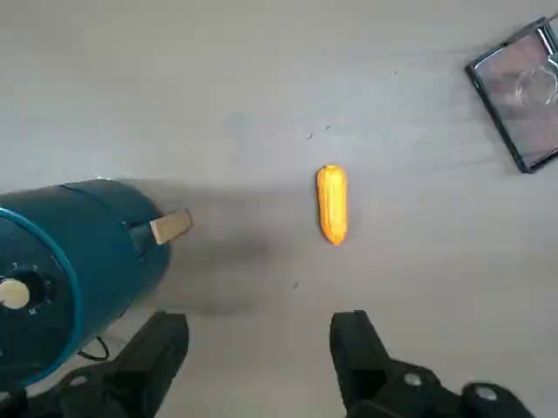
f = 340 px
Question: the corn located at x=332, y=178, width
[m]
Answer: 0.044 meters

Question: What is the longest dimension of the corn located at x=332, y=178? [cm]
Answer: 12.7 centimeters

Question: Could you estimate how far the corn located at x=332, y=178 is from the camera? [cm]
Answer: 54.3 centimeters

